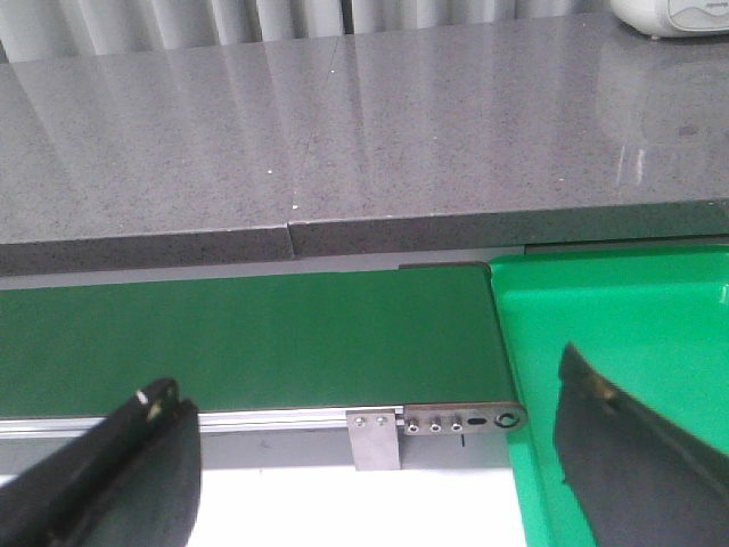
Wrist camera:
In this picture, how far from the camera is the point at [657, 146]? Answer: That's 58.1 centimeters.
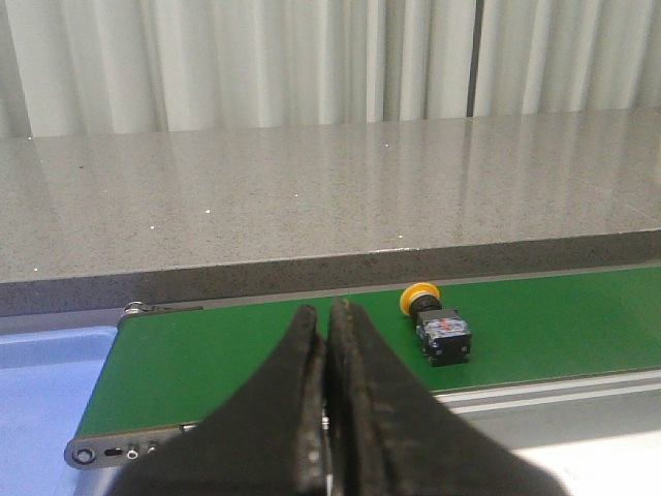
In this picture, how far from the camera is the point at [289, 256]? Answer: That's 54.9 centimeters.
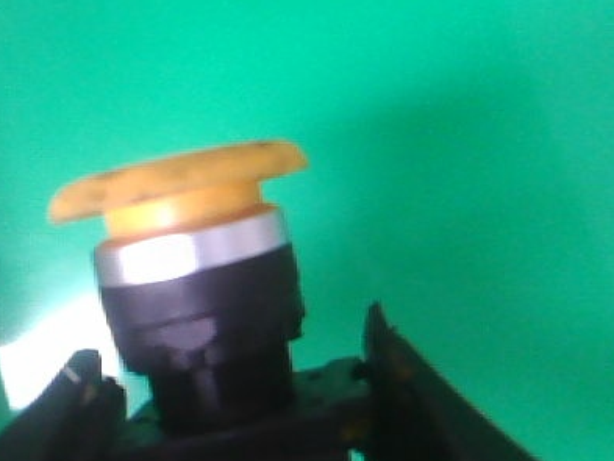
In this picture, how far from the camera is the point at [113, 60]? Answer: That's 23.3 centimeters.
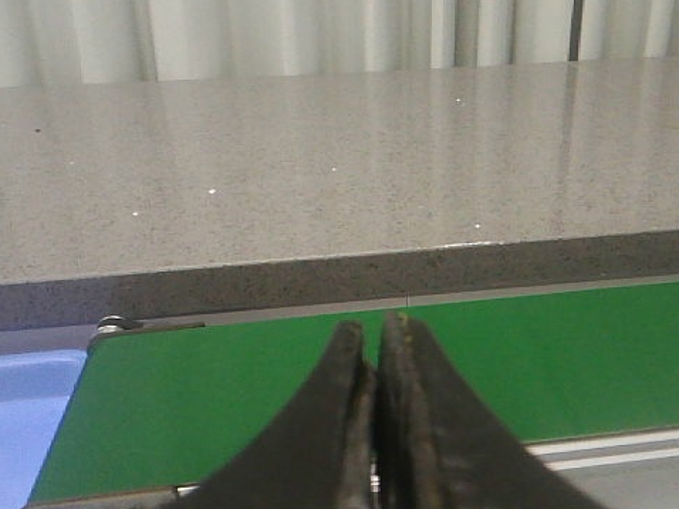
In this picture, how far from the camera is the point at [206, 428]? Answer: That's 42.0 centimeters.
